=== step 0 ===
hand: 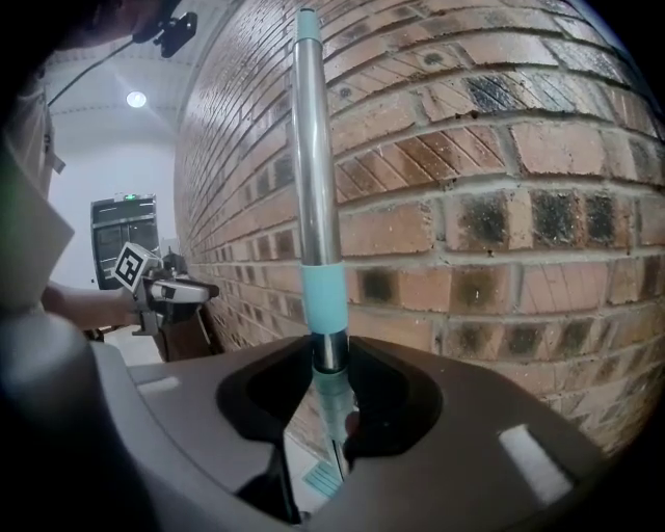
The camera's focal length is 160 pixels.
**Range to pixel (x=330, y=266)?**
about 8.4 cm

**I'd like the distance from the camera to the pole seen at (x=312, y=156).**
about 7.5 cm

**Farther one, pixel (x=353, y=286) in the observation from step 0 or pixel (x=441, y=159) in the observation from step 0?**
pixel (x=353, y=286) in the observation from step 0

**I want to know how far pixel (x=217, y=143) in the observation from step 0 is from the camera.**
about 40.6 cm

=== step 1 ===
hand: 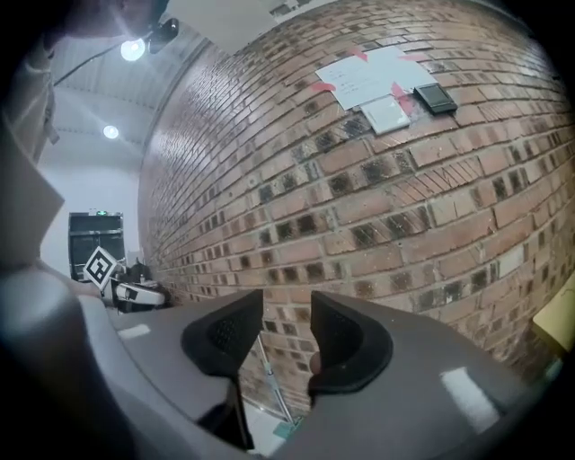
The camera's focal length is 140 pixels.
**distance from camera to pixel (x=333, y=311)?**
about 7.2 cm

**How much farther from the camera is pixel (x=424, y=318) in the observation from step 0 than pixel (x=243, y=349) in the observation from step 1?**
8.3 cm

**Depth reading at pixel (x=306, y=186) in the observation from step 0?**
about 7.9 cm

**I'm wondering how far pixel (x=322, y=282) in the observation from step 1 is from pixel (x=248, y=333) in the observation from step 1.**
about 27.7 cm

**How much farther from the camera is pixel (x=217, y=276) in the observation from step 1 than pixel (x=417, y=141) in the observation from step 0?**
41.6 cm

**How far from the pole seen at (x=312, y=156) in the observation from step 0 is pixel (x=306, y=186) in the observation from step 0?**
about 1.7 cm

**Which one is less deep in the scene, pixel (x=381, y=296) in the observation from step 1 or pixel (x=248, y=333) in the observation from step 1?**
pixel (x=248, y=333) in the observation from step 1

